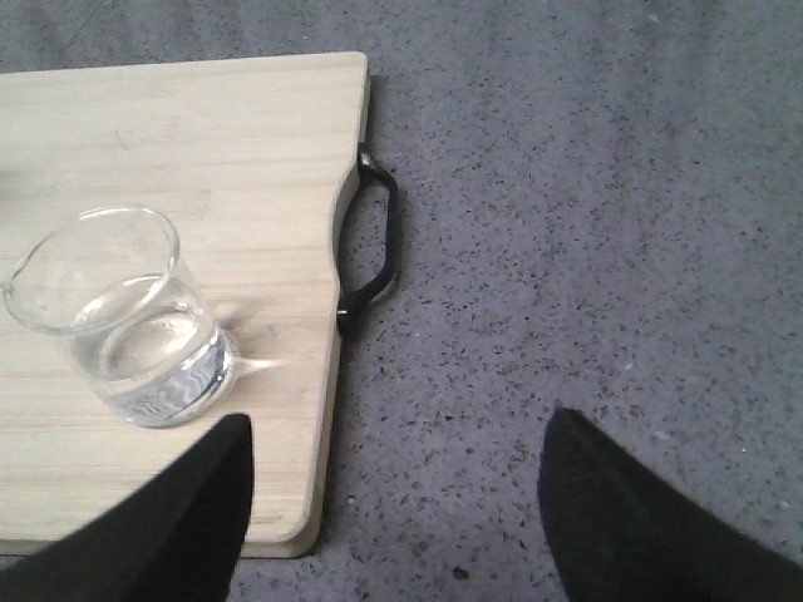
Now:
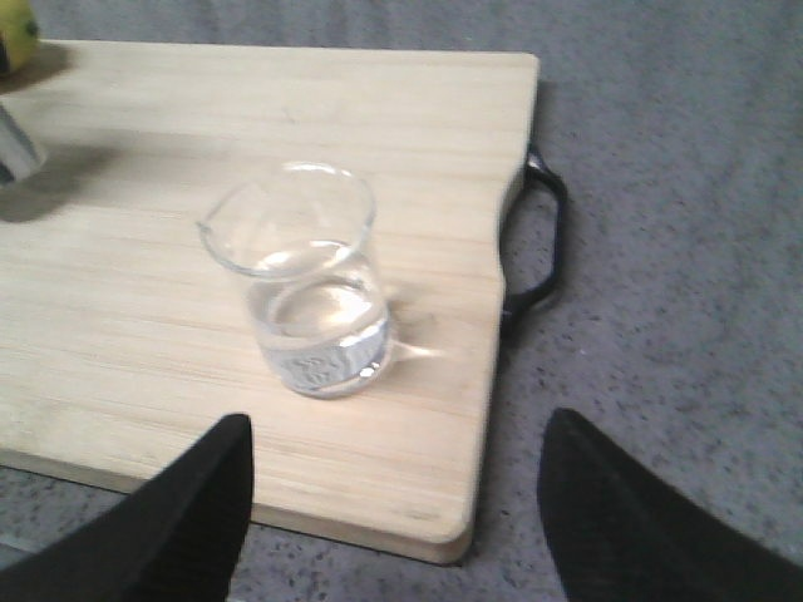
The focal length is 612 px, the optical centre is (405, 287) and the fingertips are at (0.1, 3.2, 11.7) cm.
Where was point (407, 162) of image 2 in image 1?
[242, 175]
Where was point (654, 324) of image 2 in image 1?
[478, 299]
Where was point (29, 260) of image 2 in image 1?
out of view
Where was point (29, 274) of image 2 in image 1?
out of view
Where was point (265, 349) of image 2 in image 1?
[102, 395]
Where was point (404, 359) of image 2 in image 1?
[245, 374]
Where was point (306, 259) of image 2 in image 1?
[125, 300]
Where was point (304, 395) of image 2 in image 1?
[148, 428]
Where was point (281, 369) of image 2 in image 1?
[121, 409]
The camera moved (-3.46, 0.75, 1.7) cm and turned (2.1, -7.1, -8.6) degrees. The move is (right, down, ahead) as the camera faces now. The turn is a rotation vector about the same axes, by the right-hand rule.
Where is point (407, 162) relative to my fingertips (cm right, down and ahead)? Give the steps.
In image 1: (242, 175)
Lens distortion: small
With the camera's turn undone = (242, 175) rotated by (-2.1, 7.1, 8.6) degrees = (338, 183)
Disparity in x = 338 − 407 = -69 px
Pixels from centre = 338 − 405 = -67 px
Depth = (focal length × move right − pixels from centre × move ahead) / disparity = (612 × (-3.46) − (-67) × 1.7) / (-69) = (-2117.52 − (-113.9)) / (-69) = -2003.62 / (-69) = 29.0 cm
Right of the camera = (x − centre x) × depth / focal length = (407 − 405) × 29.0 / 612 = 0.1 cm
Down from the camera = (y − centre y) × depth / focal length = (162 − 287) × 29.0 / 612 = -5.9 cm
Offset = (right, down, depth) − fingertips = (0.1, -5.9, 29.0) − (0.1, 3.2, 11.7) = (0.0, -9.1, 17.3) cm
Would closing now pinch that exact spot? no
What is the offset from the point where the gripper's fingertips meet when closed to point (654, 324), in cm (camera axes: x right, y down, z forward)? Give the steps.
In image 1: (478, 299)
Lens distortion: small
With the camera's turn undone = (478, 299) rotated by (-2.1, 7.1, 8.6) degrees = (552, 339)
Disparity in x = 552 − 654 = -102 px
Pixels from centre = 552 − 405 = 147 px
Depth = (focal length × move right − pixels from centre × move ahead) / disparity = (612 × (-3.46) − 147 × 1.7) / (-102) = (-2117.52 − 249.9) / (-102) = -2367.42 / (-102) = 23.2 cm
Right of the camera = (x − centre x) × depth / focal length = (654 − 405) × 23.2 / 612 = 9.4 cm
Down from the camera = (y − centre y) × depth / focal length = (324 − 287) × 23.2 / 612 = 1.4 cm
Offset = (right, down, depth) − fingertips = (9.4, 1.4, 23.2) − (0.1, 3.2, 11.7) = (9.3, -1.8, 11.5) cm
Would closing now pinch that exact spot? no
